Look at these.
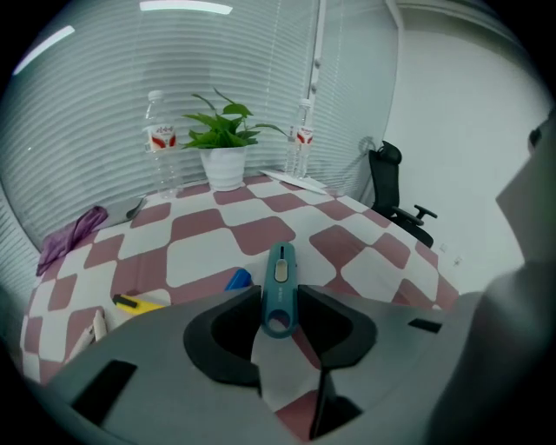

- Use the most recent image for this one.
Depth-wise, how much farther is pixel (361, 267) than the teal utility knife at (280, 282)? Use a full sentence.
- Behind the teal utility knife at (280, 282), at a greater camera distance, sits pixel (361, 267), by 5.0 cm.
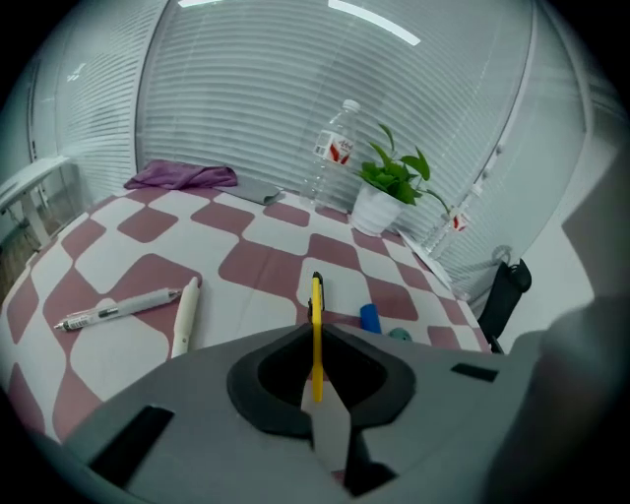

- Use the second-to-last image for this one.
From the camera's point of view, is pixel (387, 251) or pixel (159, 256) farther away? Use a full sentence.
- Seen from the camera, of pixel (159, 256) and pixel (387, 251) the further one is pixel (387, 251).
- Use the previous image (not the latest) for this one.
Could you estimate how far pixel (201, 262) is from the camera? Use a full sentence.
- The distance from the camera to pixel (201, 262) is 13.9 cm.
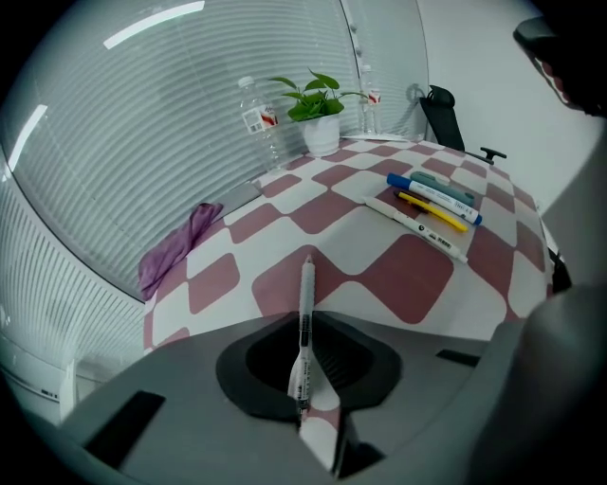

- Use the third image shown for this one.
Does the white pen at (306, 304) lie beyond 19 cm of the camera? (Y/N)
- N
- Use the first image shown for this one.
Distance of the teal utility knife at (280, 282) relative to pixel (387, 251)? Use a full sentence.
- In the real scene, pixel (387, 251) and the teal utility knife at (280, 282) are separated by 19.9 cm, point to point.
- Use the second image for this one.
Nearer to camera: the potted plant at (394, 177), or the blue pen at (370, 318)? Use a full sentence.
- From the camera's viewpoint, the closer of the potted plant at (394, 177) and the blue pen at (370, 318) is the blue pen.
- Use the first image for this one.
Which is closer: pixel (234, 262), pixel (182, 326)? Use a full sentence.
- Of pixel (182, 326) and pixel (234, 262), the one nearer the lens is pixel (182, 326).
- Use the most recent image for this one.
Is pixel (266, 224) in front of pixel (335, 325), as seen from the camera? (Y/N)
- N
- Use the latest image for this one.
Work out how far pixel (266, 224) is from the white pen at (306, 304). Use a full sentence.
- From pixel (266, 224) to the white pen at (306, 304) it is 13.4 cm.
